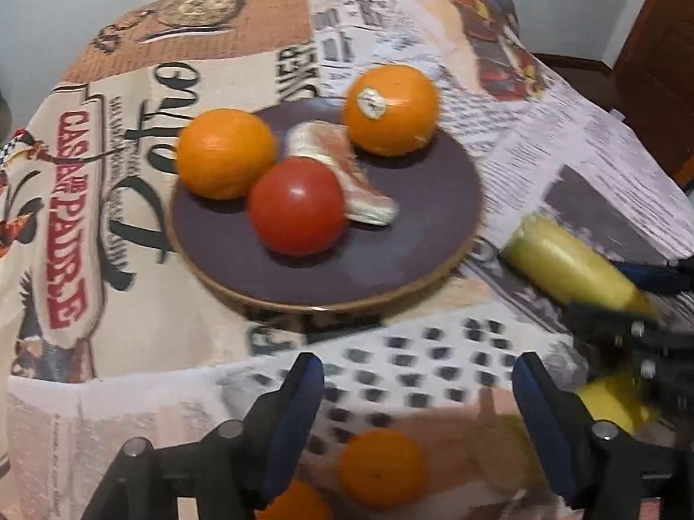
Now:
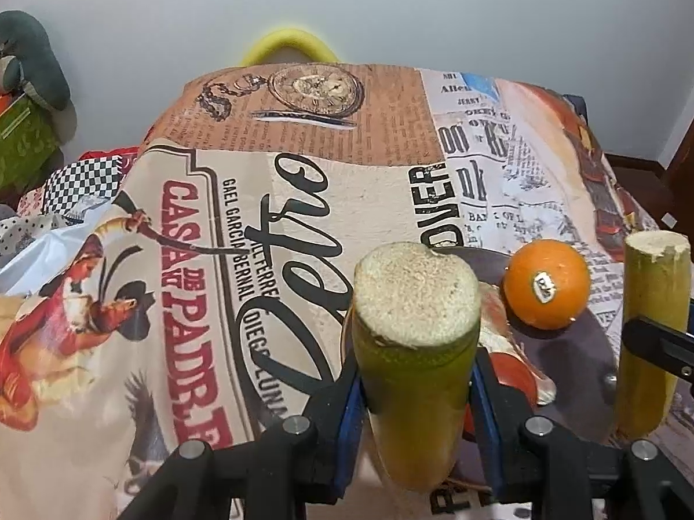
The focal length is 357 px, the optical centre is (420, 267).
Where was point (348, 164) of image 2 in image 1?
[221, 59]
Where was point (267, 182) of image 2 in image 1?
[147, 90]
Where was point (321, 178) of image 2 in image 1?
[194, 76]
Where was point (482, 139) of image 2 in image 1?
[356, 14]
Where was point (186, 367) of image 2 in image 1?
[63, 254]
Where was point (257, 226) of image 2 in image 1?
[134, 127]
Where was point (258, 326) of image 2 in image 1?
[118, 201]
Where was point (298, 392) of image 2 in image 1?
[139, 247]
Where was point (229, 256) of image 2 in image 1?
[108, 157]
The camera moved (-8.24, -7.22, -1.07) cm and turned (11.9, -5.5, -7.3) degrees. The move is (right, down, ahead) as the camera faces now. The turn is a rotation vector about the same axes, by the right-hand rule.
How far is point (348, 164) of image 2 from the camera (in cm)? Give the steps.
Same point in image 1: (221, 59)
Lens distortion: too large to triangulate
Estimated depth ≈ 36.3 cm
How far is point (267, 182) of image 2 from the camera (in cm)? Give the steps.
Same point in image 1: (147, 90)
Lens distortion: too large to triangulate
Estimated depth ≈ 32.0 cm
